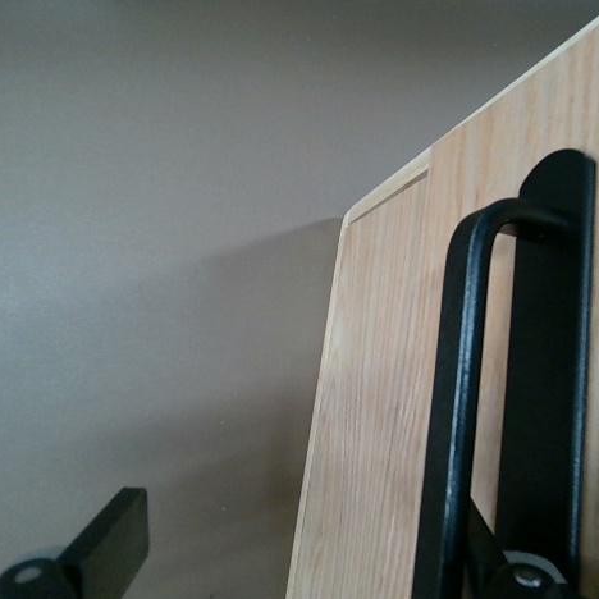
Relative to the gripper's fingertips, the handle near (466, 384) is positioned 4.7 cm to the right, 4.1 cm up and 3.4 cm back.
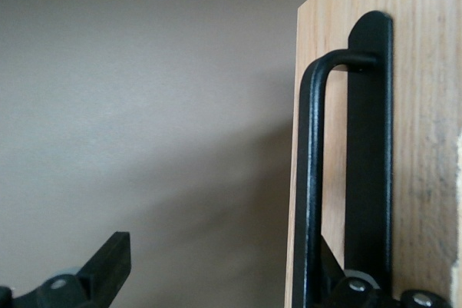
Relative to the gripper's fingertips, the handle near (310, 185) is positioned 4.2 cm to the right, 3.5 cm up and 3.5 cm back.
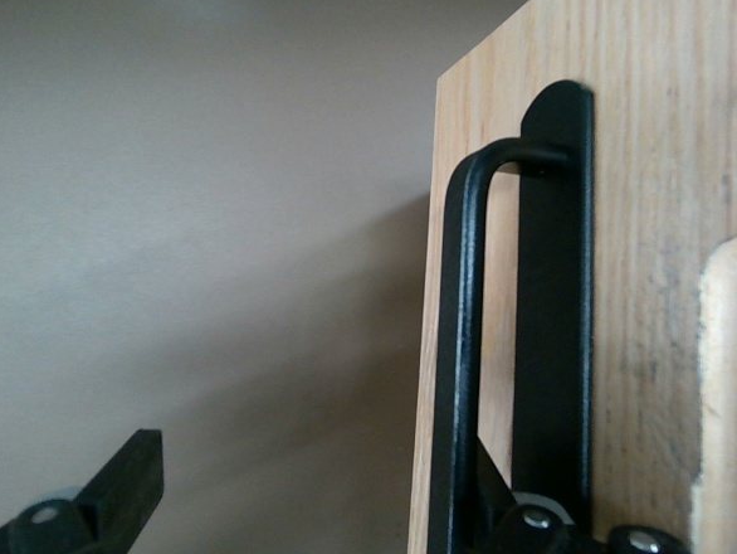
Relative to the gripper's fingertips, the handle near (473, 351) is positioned 4.6 cm to the right, 3.5 cm up and 3.4 cm back.
